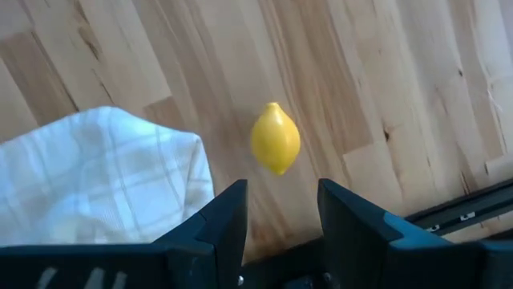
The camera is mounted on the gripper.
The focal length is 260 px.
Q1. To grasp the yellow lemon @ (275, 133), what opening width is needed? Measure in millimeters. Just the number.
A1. 45

